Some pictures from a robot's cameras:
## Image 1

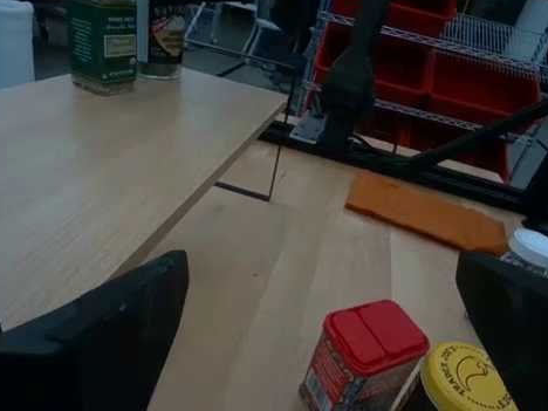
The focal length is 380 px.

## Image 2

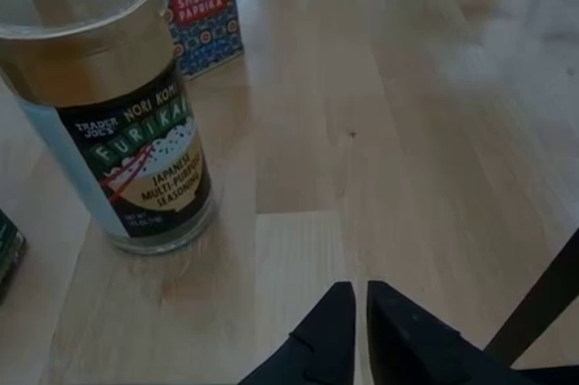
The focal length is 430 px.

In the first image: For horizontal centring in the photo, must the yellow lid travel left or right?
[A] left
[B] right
A
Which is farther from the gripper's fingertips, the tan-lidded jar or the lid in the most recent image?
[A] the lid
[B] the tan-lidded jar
A
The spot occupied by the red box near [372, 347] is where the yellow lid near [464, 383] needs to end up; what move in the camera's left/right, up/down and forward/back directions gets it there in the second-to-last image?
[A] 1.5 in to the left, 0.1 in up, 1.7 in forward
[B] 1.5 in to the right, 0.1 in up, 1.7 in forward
A
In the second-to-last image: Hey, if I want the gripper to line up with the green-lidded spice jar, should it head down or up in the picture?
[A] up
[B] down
A
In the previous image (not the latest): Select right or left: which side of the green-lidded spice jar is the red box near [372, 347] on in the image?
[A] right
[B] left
A
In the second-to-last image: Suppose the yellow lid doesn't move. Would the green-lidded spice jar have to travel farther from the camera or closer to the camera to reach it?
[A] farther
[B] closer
B
